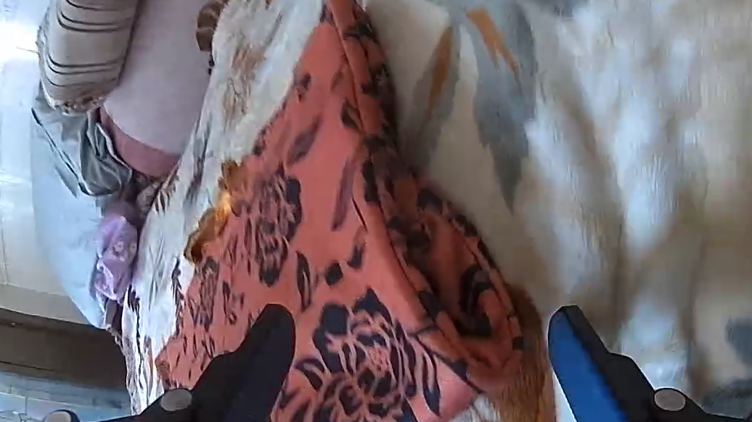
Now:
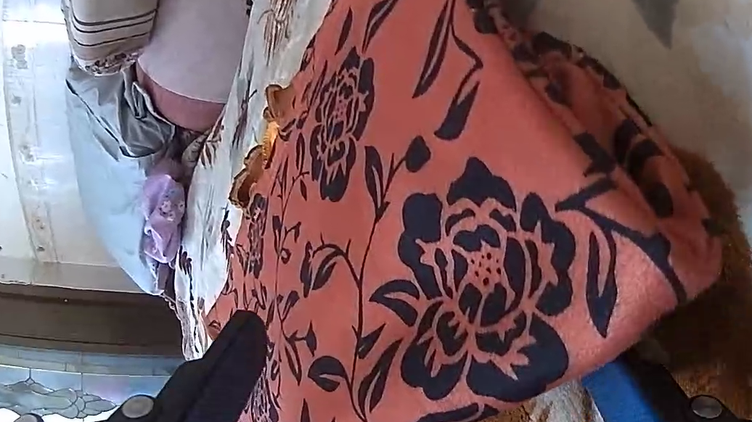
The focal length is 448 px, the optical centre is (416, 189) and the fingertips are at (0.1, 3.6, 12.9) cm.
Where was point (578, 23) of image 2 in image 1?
[457, 178]
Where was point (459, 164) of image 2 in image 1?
[361, 289]
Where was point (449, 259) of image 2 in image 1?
[352, 350]
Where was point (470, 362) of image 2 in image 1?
[363, 421]
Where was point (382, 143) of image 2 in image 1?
[309, 254]
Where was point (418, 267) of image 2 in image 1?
[325, 352]
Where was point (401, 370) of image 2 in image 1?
out of view
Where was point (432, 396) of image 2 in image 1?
out of view
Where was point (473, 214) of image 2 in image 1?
[369, 324]
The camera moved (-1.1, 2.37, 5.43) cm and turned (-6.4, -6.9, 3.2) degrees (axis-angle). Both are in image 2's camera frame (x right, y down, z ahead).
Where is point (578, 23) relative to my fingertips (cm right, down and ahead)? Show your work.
Match in image 1: (457, 178)
Lens distortion: too large to triangulate
Depth ≈ 11.9 cm
Right of the camera ≈ 4.8 cm
Down from the camera ≈ -4.9 cm
From the fingertips = (right, down, depth) - fingertips = (4.8, -4.9, 11.9) - (0.1, 3.6, 12.9) = (4.7, -8.5, -1.0) cm
Is that point where the fingertips would close? no
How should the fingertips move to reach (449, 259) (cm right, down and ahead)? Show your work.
Match in image 1: (352, 350)
Lens distortion: too large to triangulate
Depth ≈ 12.3 cm
Right of the camera = (x - centre x) · depth / focal length = (449 - 416) · 12.3 / 448 = 0.9 cm
Down from the camera = (y - centre y) · depth / focal length = (259 - 189) · 12.3 / 448 = 1.9 cm
From the fingertips = (right, down, depth) - fingertips = (0.9, 1.9, 12.3) - (0.1, 3.6, 12.9) = (0.8, -1.7, -0.6) cm
Is that point where the fingertips would close? maybe
